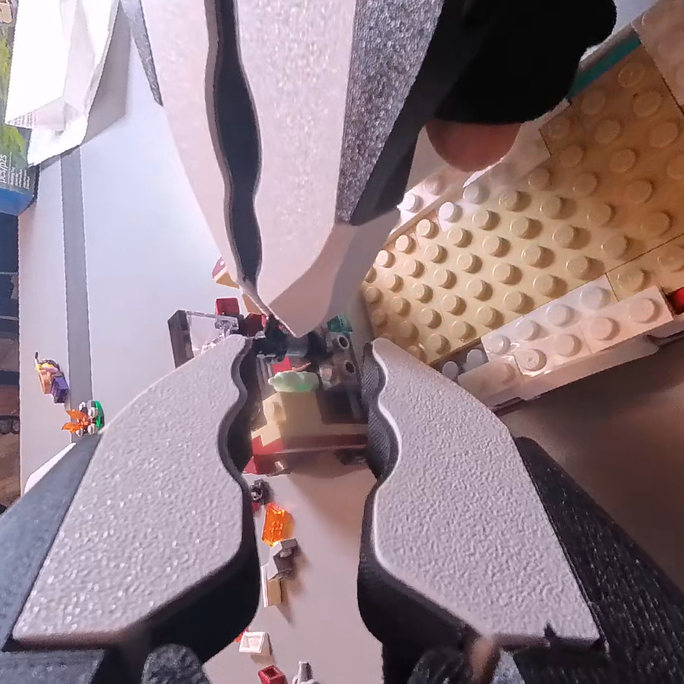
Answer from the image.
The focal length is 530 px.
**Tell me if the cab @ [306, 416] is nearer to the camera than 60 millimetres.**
nope

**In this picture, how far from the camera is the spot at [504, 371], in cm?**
13.0 centimetres

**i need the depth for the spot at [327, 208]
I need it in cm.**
9.3 centimetres

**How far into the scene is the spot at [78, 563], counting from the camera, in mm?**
66 millimetres

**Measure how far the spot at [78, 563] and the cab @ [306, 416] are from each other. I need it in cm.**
7.8 centimetres

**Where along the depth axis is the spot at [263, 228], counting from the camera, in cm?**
11.1 centimetres

